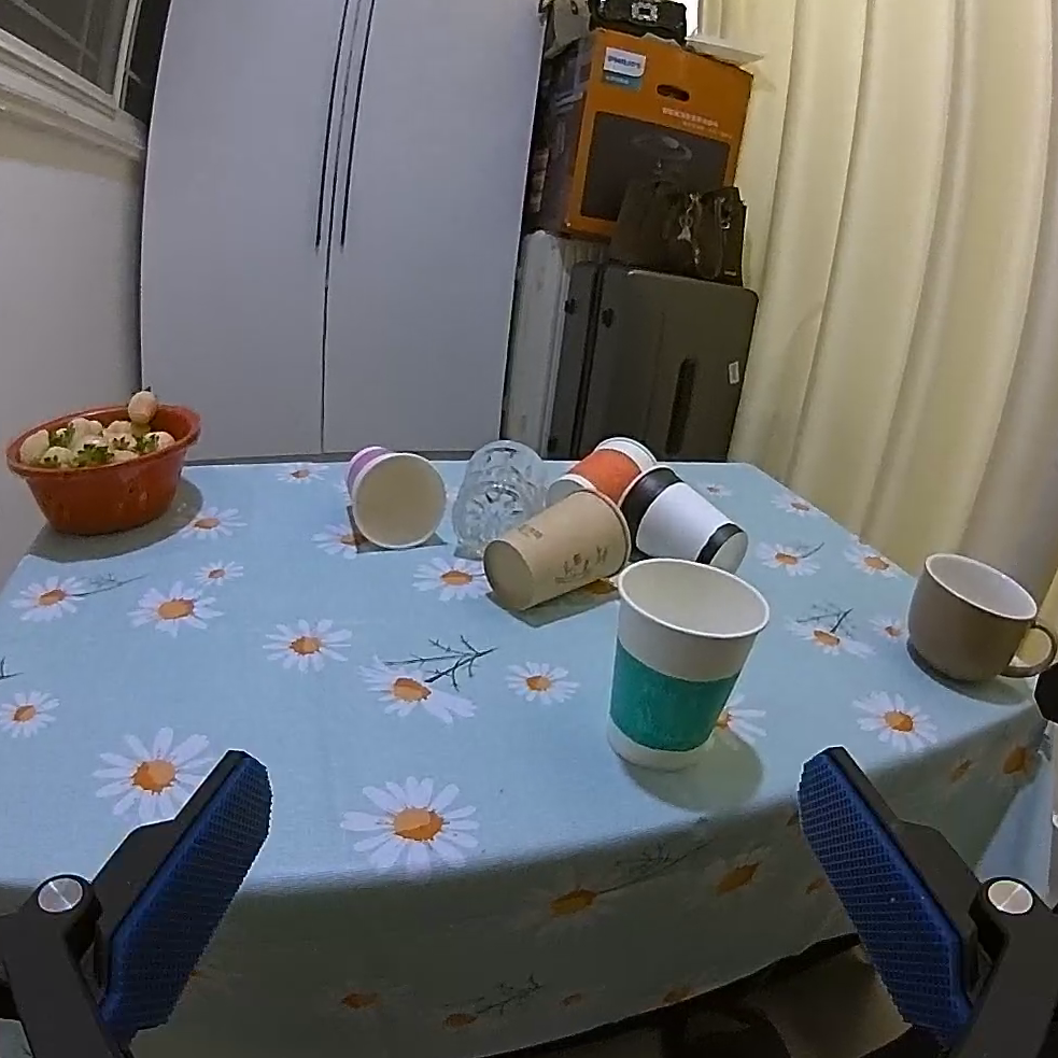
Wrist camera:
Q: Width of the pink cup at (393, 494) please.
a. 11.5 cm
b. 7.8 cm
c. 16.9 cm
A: b.
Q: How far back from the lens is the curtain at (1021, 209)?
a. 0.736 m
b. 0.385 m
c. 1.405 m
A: a.
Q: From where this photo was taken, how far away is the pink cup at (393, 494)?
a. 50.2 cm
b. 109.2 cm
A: a.
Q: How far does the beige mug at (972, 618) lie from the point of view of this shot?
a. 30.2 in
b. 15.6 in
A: b.
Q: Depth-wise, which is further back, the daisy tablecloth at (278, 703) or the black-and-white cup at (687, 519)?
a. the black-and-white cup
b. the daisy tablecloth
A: a.
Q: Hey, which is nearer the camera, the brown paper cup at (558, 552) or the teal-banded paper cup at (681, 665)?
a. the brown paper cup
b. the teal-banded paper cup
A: b.
